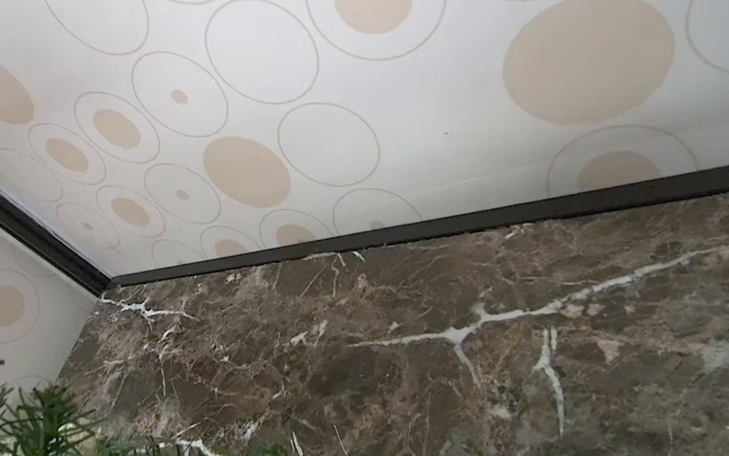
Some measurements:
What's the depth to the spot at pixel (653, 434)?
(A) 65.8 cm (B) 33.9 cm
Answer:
B
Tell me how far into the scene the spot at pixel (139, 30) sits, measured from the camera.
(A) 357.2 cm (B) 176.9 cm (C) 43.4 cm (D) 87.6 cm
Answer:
C
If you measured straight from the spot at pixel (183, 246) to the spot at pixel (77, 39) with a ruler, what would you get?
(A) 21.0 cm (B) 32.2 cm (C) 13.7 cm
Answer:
B
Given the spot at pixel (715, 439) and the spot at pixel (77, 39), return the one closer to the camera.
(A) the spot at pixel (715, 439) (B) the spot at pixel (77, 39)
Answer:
A
